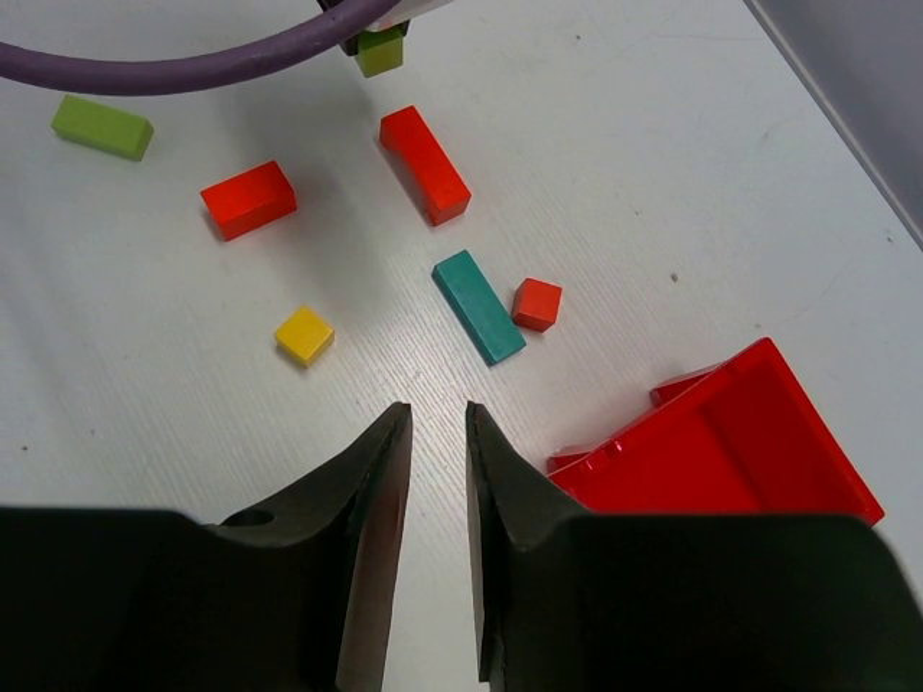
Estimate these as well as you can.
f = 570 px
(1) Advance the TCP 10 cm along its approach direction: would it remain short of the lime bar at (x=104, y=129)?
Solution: Yes
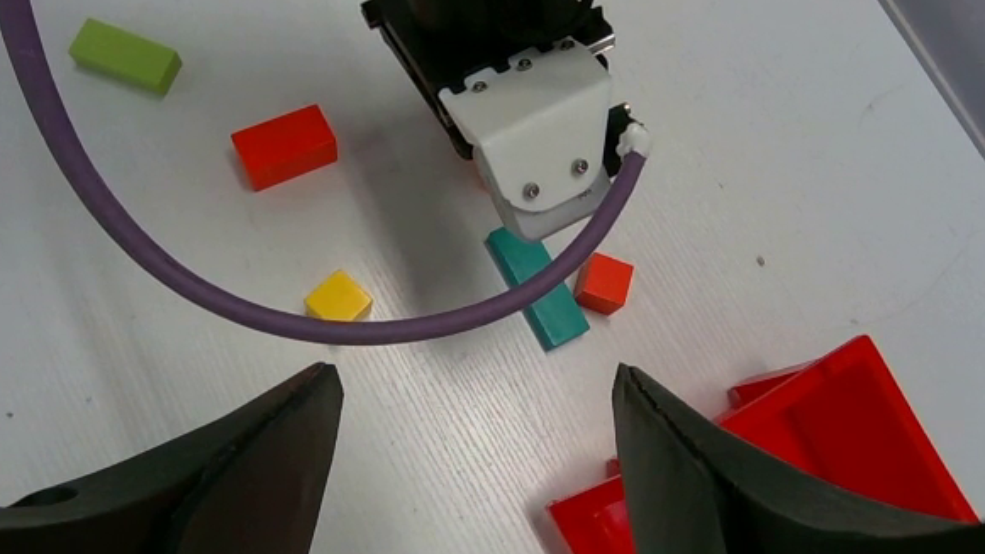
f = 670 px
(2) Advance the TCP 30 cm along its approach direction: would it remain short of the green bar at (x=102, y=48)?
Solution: No
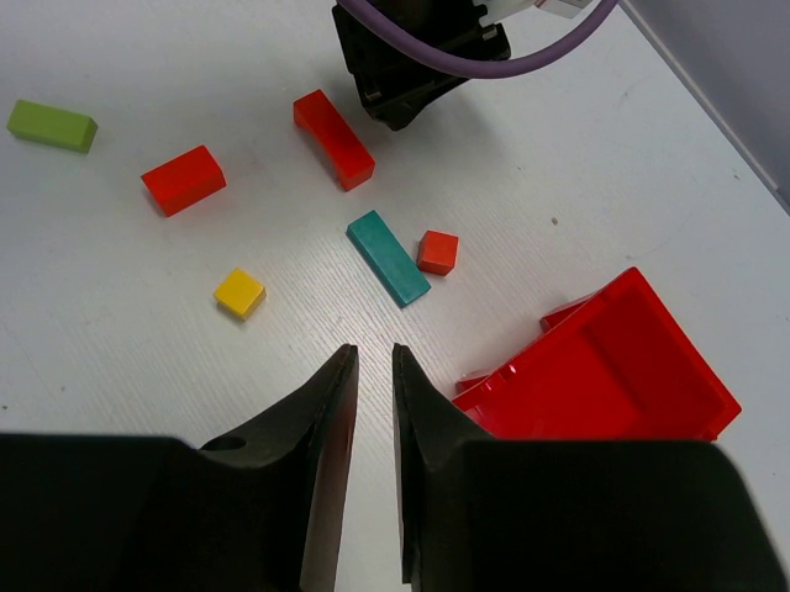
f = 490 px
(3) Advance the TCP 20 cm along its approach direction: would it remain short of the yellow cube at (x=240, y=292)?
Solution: No
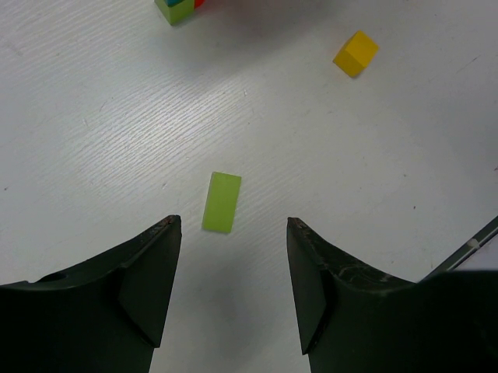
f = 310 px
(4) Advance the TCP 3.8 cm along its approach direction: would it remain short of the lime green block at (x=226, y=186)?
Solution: Yes
